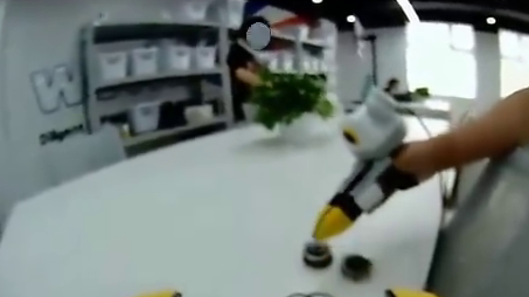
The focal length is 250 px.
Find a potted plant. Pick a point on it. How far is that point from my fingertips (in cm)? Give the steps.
Where the fingertips would meet: pixel (285, 294), depth ≈ 11.6 cm
Potted plant: pixel (289, 96), depth ≈ 90.3 cm
Forward = object depth - fingertip depth = 90.3 - 11.6 = 78.7 cm
Right of the fingertips ≈ 3.8 cm
Down from the fingertips ≈ -36.6 cm
Total distance = sqrt(forward^2 + right^2 + down^2) = sqrt(78.7^2 + 3.8^2 + (-36.6)^2) = 86.9 cm
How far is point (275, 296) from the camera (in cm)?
28.0
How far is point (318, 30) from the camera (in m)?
4.001
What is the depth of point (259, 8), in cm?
323.0
